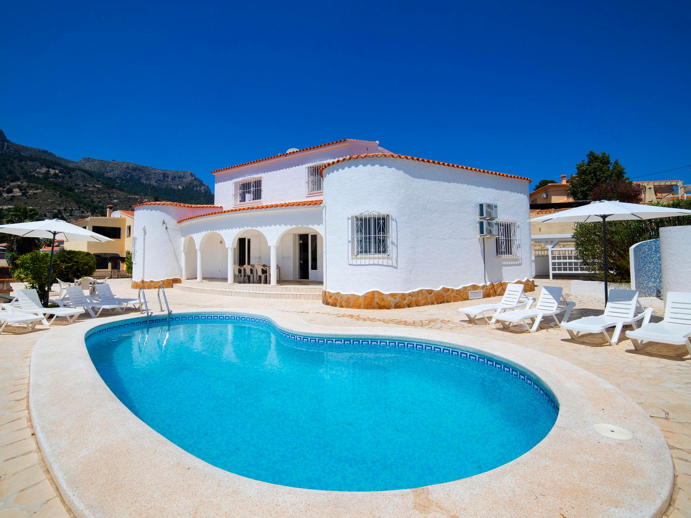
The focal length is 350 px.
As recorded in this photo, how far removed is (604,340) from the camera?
22.9 feet

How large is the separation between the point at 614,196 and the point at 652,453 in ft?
123

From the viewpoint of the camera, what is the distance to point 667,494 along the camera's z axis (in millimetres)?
2299

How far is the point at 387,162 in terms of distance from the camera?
12.0 meters

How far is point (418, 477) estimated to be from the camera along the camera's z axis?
10.7 feet

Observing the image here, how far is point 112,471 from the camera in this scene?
2596mm

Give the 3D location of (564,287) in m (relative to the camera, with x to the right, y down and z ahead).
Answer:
(10.49, 1.35, 16.61)

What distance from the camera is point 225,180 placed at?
2191cm

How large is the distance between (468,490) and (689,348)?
5.53 meters

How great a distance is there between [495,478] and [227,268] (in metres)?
18.8

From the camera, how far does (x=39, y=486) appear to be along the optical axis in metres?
2.59

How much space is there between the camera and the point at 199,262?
62.7 ft

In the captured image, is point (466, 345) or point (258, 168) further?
point (258, 168)

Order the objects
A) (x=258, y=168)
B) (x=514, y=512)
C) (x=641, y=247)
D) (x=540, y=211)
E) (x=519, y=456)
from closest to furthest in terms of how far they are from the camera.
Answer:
(x=514, y=512), (x=519, y=456), (x=641, y=247), (x=258, y=168), (x=540, y=211)

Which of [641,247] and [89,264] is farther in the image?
[89,264]

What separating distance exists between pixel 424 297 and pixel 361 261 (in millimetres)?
2604

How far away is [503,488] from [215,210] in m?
21.4

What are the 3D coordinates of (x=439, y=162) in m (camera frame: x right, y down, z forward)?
(3.49, -3.57, 12.87)

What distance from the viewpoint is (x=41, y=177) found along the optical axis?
79.4 meters

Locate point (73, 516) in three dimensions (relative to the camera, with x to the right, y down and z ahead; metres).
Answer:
(-1.74, 1.65, 2.23)

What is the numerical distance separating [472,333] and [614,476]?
540 cm

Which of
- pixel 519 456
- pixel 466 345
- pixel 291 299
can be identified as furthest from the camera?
pixel 291 299

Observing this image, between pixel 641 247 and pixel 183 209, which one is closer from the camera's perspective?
pixel 641 247
